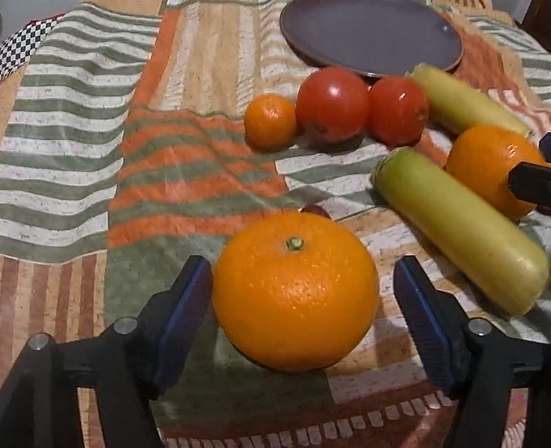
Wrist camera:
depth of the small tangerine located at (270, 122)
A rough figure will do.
0.20 metres
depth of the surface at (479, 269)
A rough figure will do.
0.13 metres
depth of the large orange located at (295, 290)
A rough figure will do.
0.11 metres
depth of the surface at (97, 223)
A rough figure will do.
0.18 metres
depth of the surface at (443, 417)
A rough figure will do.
0.10 metres
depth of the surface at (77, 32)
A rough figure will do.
0.24 metres
